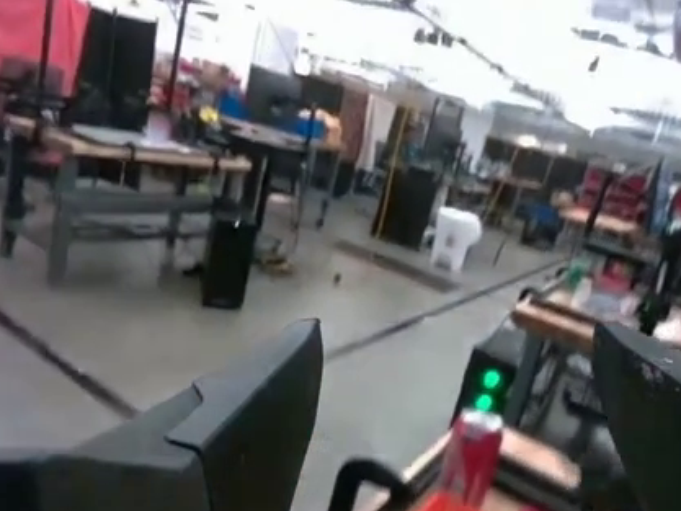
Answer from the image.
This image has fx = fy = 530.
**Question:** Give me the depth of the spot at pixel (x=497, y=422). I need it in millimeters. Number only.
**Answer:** 664

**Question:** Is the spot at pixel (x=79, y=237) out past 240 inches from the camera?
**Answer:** No

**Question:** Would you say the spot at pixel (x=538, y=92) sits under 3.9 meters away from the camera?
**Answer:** No

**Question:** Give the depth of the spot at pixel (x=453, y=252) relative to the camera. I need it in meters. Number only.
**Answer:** 5.589

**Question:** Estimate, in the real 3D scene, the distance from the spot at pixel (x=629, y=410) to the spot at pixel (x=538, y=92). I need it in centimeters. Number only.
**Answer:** 577.7

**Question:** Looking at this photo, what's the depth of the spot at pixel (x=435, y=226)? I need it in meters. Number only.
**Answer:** 5.852

